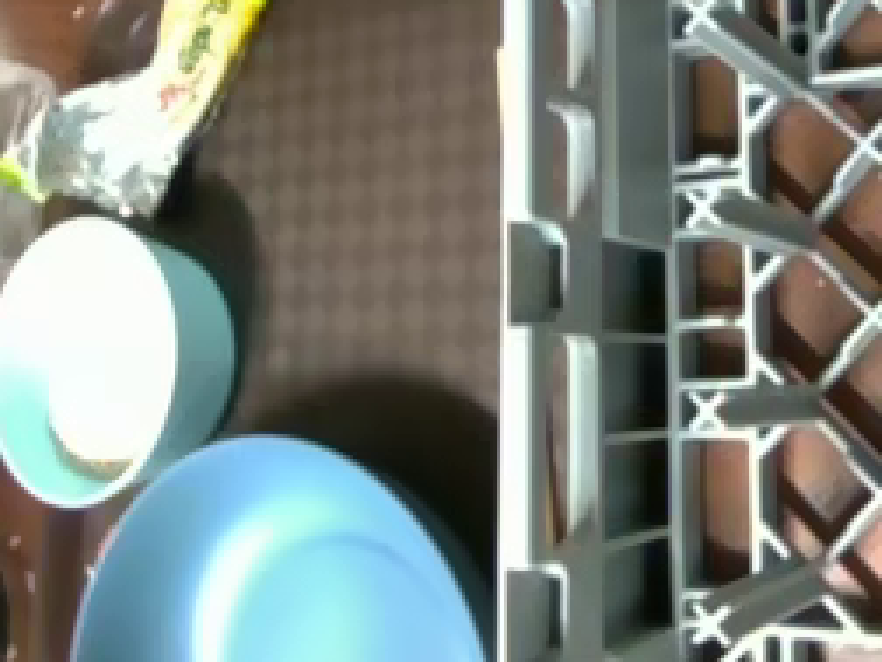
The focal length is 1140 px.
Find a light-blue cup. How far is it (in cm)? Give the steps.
Position in the image: (113, 331)
Edge pixels: (112, 222), (112, 495)
Span in pixels = 495 - 222 = 273 px
Real span ≈ 11.7 cm
Depth = focal length * real span / span in pixels = 1140 * 11.7 / 273 = 48.9 cm
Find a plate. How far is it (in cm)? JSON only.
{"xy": [278, 649], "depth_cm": 45.6}
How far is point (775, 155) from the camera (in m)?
0.386
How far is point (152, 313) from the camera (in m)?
0.504
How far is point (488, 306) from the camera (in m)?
0.435
